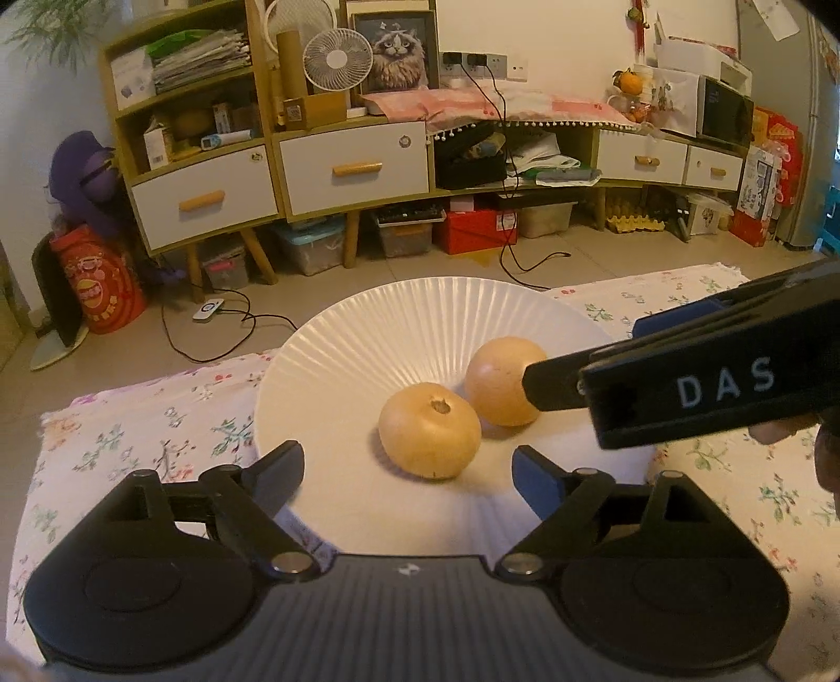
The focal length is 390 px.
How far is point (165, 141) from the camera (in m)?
0.704
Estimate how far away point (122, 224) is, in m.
0.828
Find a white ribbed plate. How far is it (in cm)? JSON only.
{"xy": [392, 337], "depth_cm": 25.8}
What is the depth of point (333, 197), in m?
0.903
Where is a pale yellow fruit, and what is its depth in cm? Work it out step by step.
Location: (430, 429)
Opposite edges: (385, 404), (472, 458)
Size in pixels = sqrt((472 - 385)**2 + (458 - 404)**2) = 102 px
Physical size ~ 5.0 cm
Distance = focal length * physical size / size in pixels = 390 * 5.0 / 102 = 19.1 cm
